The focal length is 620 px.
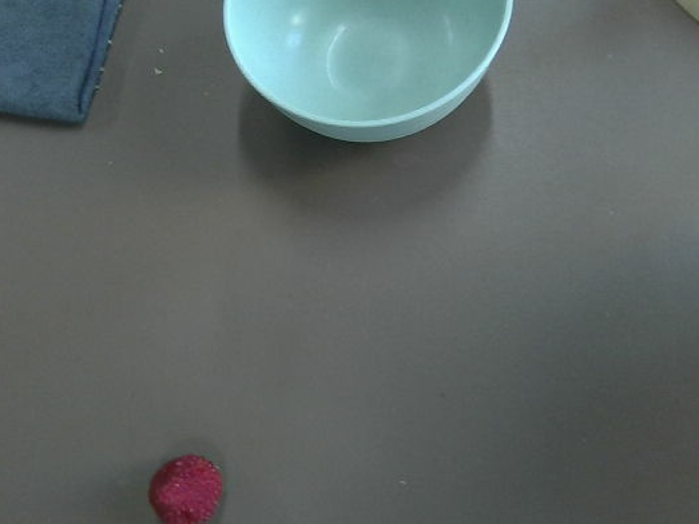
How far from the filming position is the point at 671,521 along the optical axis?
263 mm

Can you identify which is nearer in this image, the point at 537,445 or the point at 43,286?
the point at 537,445

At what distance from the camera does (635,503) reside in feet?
0.88

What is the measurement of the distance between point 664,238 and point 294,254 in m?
0.18

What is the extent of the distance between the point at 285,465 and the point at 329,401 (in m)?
0.04

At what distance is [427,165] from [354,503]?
0.559 ft

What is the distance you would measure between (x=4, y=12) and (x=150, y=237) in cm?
17.0

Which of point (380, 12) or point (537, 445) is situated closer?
point (537, 445)

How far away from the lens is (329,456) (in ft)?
0.95

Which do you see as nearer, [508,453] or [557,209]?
[508,453]

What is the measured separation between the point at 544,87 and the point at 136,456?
0.915 feet

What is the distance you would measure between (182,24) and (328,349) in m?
0.21

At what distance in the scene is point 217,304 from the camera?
0.32 meters

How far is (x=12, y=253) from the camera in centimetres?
34.2

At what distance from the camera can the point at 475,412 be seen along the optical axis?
0.941 feet

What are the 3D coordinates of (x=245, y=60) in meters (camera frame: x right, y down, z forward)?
(-0.048, -0.093, 0.290)

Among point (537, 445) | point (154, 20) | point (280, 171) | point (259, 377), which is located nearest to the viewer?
point (537, 445)

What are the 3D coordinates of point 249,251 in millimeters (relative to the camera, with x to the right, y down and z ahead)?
(-52, -5, 323)

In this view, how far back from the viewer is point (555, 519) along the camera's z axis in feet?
0.89

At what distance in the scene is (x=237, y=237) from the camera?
1.070 ft

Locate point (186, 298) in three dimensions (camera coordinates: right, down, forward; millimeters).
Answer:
(-84, 19, 321)

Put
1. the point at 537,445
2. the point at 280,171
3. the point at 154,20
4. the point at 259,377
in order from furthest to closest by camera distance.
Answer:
the point at 154,20 > the point at 280,171 > the point at 259,377 > the point at 537,445

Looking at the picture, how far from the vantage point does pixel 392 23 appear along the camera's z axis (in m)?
0.33
